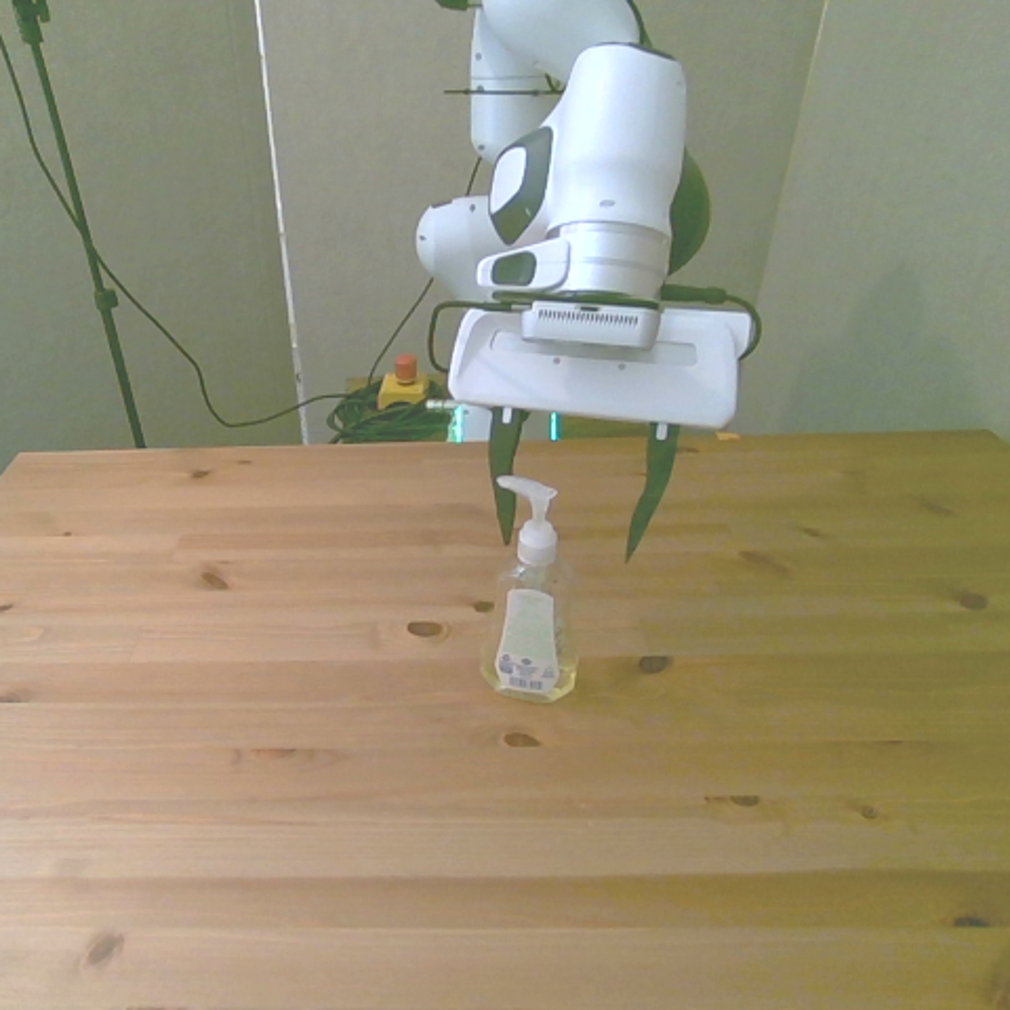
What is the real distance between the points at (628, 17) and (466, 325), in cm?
34.0
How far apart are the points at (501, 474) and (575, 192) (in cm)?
19.9
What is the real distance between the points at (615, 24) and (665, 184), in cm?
24.1
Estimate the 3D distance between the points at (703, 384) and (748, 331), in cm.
4.8
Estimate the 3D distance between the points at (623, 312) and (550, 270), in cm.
5.8
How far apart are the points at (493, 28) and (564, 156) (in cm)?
25.9
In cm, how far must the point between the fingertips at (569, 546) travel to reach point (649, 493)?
6.8
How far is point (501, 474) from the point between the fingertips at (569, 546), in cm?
7.2
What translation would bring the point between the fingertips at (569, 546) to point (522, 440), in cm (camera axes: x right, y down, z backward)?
-3.5, -7.7, 0.5
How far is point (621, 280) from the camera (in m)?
0.544
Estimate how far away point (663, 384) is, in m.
0.561
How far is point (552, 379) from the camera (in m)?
0.582
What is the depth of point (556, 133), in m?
0.586
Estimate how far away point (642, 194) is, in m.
0.544
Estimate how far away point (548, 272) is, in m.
0.562
